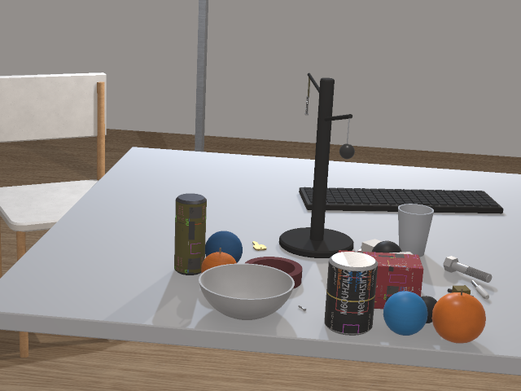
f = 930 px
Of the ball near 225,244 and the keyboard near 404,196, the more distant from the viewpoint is the keyboard.
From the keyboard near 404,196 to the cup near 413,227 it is thirty-six centimetres.
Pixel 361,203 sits two hundred two centimetres from the camera.
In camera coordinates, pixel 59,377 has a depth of two hundred ninety-one centimetres.
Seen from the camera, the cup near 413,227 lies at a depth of one hundred seventy-three centimetres.
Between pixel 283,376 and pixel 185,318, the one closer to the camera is pixel 185,318.
